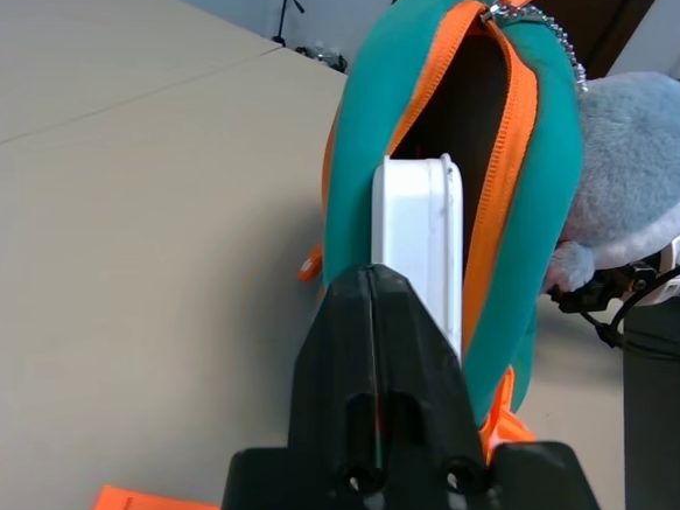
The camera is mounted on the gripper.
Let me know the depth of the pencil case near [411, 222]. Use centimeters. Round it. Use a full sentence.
In this image, the depth of the pencil case near [411, 222] is roughly 14 centimeters.

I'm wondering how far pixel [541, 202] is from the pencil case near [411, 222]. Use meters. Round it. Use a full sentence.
The Euclidean distance from the pencil case near [411, 222] to pixel [541, 202] measures 0.05 meters.

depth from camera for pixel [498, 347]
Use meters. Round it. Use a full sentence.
Along the camera's viewing axis, pixel [498, 347] is 0.18 meters out.

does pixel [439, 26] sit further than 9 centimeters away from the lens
Yes

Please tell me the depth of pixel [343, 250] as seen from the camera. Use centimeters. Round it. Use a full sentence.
The estimated depth of pixel [343, 250] from the camera is 16 centimeters.

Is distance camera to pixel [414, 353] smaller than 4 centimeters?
No

